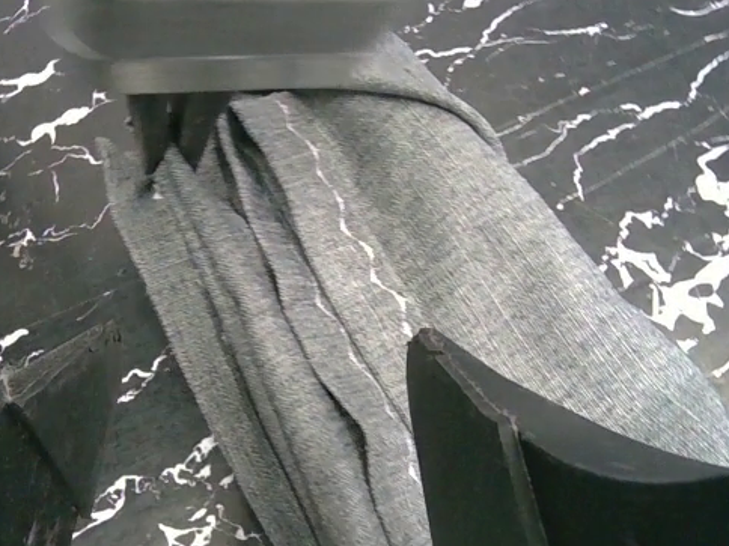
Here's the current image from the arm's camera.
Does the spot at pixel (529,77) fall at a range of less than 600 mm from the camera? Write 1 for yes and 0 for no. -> 1
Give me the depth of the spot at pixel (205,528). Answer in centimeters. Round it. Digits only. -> 22
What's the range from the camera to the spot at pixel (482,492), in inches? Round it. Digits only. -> 4
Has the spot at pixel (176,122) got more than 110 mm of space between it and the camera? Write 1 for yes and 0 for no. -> 1
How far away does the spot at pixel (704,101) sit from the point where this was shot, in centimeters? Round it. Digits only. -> 29
